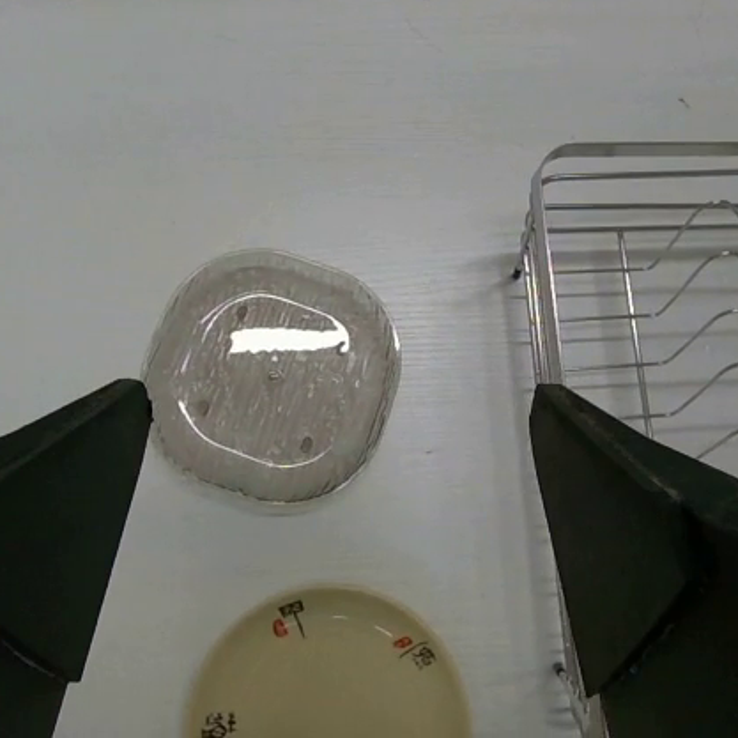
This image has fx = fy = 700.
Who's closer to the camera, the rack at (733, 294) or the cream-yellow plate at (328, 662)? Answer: The cream-yellow plate is the nearer one.
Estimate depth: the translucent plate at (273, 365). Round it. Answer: It's roughly 42 cm from the lens.
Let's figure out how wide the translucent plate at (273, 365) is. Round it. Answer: 15 cm wide.
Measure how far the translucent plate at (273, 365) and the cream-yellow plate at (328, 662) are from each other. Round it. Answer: Best guess: 17 cm.
